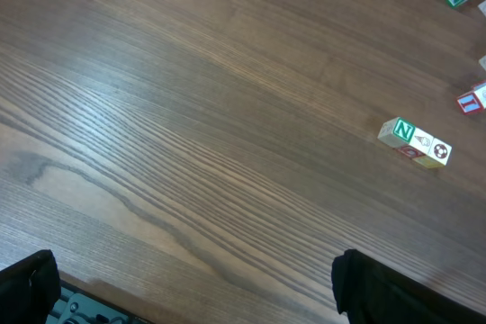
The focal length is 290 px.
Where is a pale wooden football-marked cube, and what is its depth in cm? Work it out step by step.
Position in the image: (435, 160)
Edges: (429, 150), (445, 166)
Size in the image = √((445 − 429)² + (166 − 150)²) = 23 px
Real size ≈ 3.1 cm
Distance from the camera = focal length × real size ÷ size in the image = 290 × 3.1 ÷ 23 = 39.1 cm
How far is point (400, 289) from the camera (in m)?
0.069
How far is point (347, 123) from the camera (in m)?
0.435
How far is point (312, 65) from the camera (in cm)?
44.8
